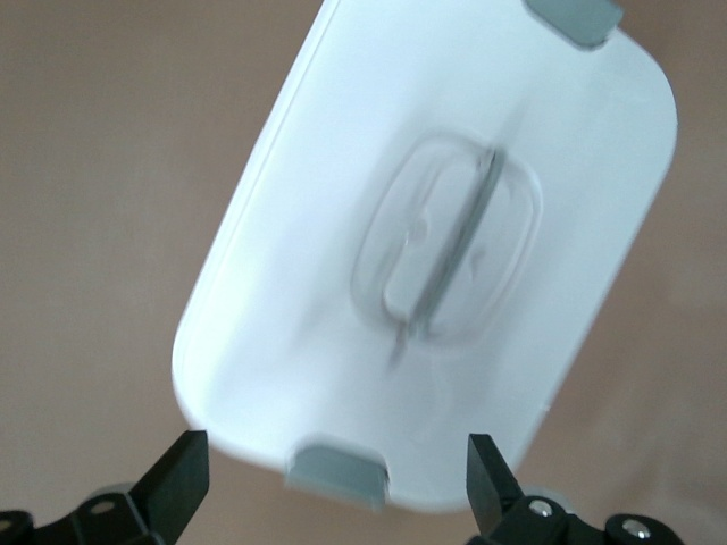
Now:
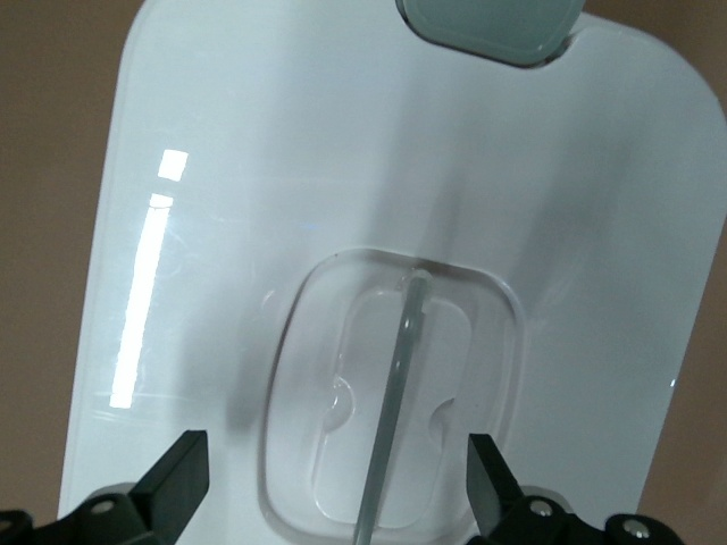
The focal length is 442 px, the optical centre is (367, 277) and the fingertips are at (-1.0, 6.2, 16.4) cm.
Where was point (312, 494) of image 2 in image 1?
[385, 288]
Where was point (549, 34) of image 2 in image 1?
[598, 28]
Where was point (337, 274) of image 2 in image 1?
[439, 144]
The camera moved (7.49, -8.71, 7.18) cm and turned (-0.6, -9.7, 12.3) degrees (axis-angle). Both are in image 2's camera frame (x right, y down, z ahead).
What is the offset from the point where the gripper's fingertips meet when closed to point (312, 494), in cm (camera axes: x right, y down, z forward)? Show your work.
Same point in image 1: (385, 288)
Lens distortion: small
With the camera's turn undone = (385, 288) rotated by (0.6, 9.7, -12.3) degrees = (462, 271)
Shift in y = 271 - 494 = -223 px
Pixels from centre = 271 - 277 = -6 px
Depth = (focal length * move down - pixels from centre * move ahead) / shift = (442 * (-8.71) - (-6) * 7.18) / (-223) = (-3849.82 - (-43.08)) / (-223) = -3806.74 / (-223) = 17.1 cm
Right of the camera = (x - centre x) * depth / focal length = (312 - 367) * 17.1 / 442 = -2.1 cm
Down from the camera = (y - centre y) * depth / focal length = (494 - 277) * 17.1 / 442 = 8.4 cm
From the fingertips = (right, down, depth) - fingertips = (-2.1, 8.4, 17.1) - (-1.0, 6.2, 16.4) = (-1.1, 2.2, 0.7) cm
Between the fingers? no
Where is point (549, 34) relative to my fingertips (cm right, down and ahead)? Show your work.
Same point in image 1: (598, 28)
Lens distortion: small
With the camera's turn undone = (598, 28) rotated by (0.6, 9.7, -12.3) degrees = (636, -61)
Shift in y = -61 - 34 = -95 px
Pixels from centre = -61 - 277 = -338 px
Depth = (focal length * move down - pixels from centre * move ahead) / shift = (442 * (-8.71) - (-338) * 7.18) / (-95) = (-3849.82 - (-2426.84)) / (-95) = -1422.98 / (-95) = 15.0 cm
Right of the camera = (x - centre x) * depth / focal length = (549 - 367) * 15.0 / 442 = 6.2 cm
Down from the camera = (y - centre y) * depth / focal length = (34 - 277) * 15.0 / 442 = -8.2 cm
From the fingertips = (right, down, depth) - fingertips = (6.2, -8.2, 15.0) - (-1.0, 6.2, 16.4) = (7.2, -14.4, -1.4) cm
Between the fingers? no
